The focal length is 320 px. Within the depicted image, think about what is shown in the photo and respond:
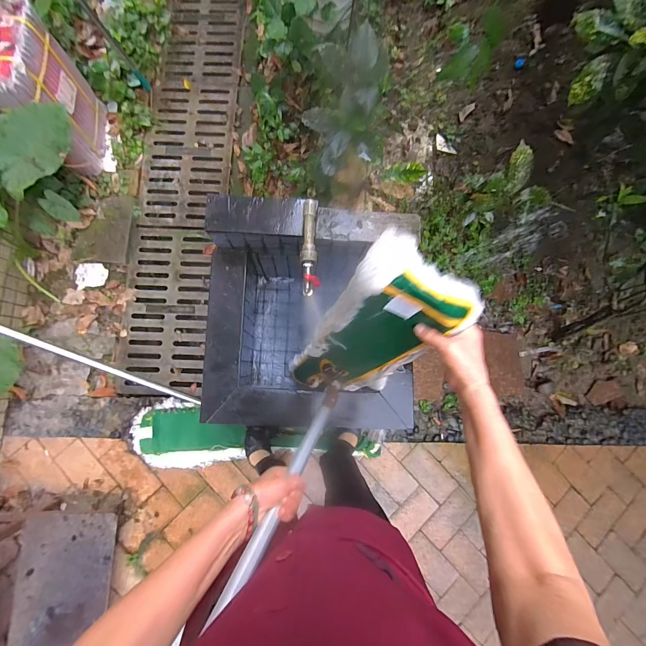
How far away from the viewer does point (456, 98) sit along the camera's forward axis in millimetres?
1490

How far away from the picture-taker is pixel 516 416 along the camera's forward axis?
135.1 centimetres

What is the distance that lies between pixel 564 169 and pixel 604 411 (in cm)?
110.2

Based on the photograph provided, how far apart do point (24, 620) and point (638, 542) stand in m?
2.19

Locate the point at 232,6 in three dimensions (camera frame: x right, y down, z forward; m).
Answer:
(-0.413, -1.436, 1.449)

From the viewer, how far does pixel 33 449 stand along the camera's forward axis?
1.16m

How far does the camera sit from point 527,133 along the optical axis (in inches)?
58.83

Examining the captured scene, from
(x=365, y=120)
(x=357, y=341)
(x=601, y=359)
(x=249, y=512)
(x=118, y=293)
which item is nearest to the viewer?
(x=249, y=512)

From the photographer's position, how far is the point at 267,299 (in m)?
1.27

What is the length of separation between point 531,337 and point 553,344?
0.309ft

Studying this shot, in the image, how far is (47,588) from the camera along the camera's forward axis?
96.7 centimetres

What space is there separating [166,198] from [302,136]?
63.9cm

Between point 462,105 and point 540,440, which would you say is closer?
point 540,440

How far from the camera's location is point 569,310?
1.41m

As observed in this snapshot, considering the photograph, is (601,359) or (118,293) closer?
(118,293)

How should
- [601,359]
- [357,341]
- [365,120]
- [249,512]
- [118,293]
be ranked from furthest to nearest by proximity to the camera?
[601,359]
[118,293]
[357,341]
[365,120]
[249,512]

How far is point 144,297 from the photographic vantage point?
1.29 m

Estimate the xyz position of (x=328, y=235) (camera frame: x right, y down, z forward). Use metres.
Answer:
(0.015, -0.246, 0.897)

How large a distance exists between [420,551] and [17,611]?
1303 millimetres

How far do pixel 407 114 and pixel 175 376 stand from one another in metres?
1.51

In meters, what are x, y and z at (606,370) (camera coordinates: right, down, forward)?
(1.253, 0.210, 1.409)

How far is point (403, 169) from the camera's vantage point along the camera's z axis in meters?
1.01

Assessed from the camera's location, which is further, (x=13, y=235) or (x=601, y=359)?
(x=601, y=359)
